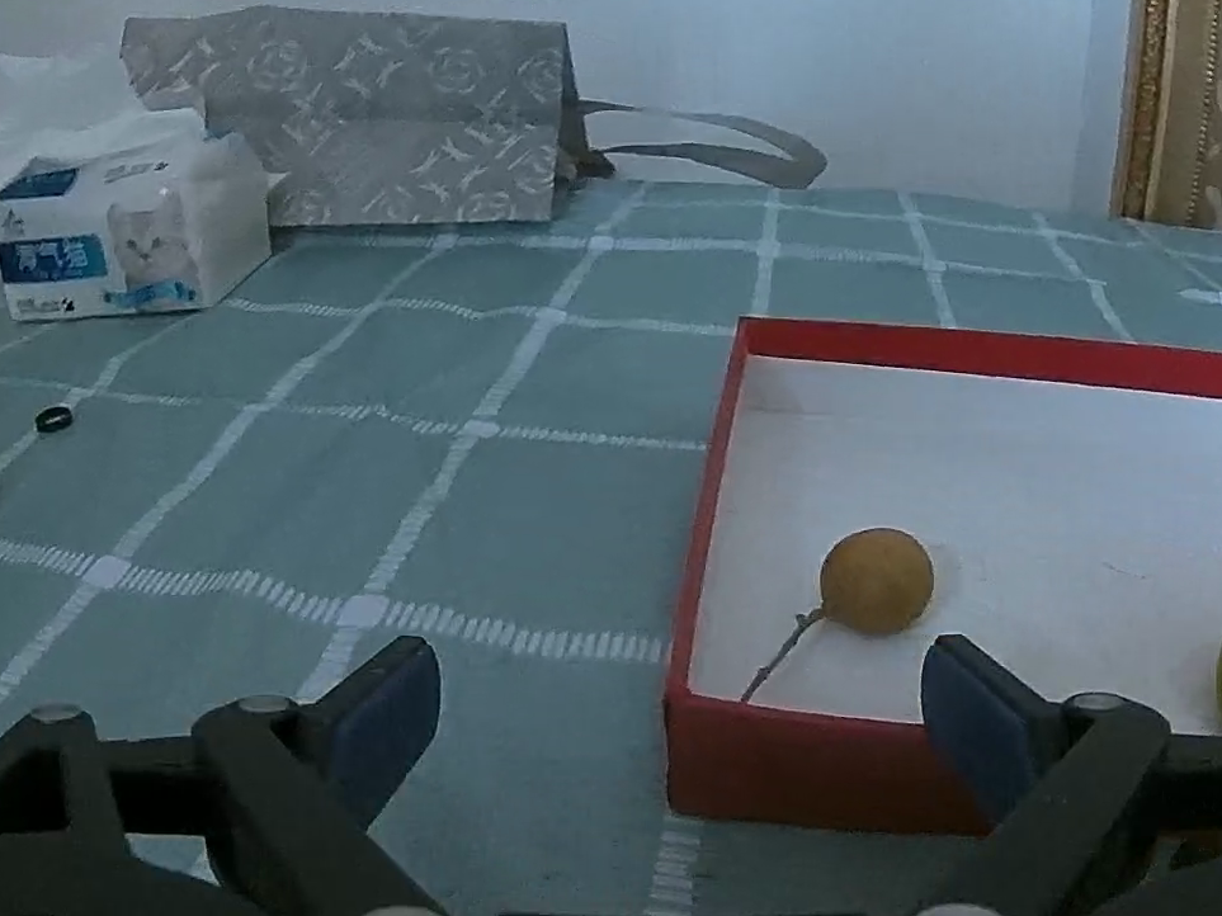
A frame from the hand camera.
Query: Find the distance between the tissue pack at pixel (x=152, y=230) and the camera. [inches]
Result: 15.5
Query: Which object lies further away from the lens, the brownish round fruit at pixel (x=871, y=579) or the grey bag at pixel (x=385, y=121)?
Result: grey bag
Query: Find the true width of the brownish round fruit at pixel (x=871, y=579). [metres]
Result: 0.027
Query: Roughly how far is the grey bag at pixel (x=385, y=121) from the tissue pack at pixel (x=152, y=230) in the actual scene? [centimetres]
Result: 16.2
